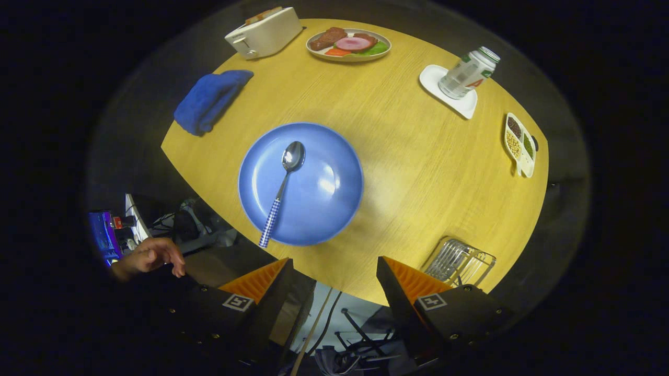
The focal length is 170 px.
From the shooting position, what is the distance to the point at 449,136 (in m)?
0.252

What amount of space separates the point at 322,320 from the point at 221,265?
1266mm

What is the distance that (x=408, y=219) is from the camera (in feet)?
0.882

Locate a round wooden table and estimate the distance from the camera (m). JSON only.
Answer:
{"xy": [408, 167], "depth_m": 0.264}

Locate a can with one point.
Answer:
[467,71]

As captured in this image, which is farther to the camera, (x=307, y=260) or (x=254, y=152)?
(x=307, y=260)

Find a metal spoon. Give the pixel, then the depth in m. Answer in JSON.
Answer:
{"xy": [292, 157], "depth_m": 0.259}

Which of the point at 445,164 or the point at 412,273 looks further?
the point at 445,164

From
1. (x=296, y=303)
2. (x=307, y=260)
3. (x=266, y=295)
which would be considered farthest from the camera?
(x=296, y=303)

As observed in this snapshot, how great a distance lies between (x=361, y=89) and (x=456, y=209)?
1.016ft

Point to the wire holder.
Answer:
[460, 261]

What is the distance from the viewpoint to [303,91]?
0.270m

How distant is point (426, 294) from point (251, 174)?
295mm

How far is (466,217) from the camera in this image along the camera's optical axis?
0.256 m

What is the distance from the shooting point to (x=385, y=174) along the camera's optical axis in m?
0.269

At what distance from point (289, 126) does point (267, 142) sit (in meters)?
0.049

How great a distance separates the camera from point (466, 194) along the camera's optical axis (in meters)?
0.255

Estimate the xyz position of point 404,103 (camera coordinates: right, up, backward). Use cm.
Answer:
(12.1, 19.4, -25.7)

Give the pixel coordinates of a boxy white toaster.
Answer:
(264, 32)

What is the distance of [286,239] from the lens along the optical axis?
0.255 metres

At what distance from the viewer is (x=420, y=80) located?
24.3cm

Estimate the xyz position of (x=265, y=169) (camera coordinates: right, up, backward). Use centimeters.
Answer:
(-12.4, 4.9, -26.9)
